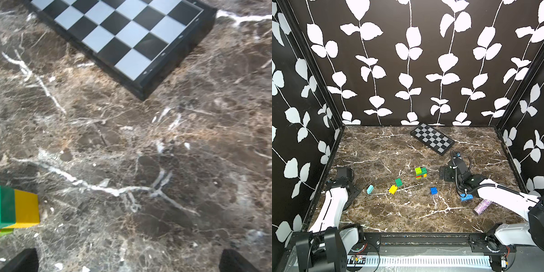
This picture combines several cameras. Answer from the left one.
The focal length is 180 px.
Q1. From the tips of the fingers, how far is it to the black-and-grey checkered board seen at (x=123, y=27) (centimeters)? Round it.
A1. ~25 centimeters

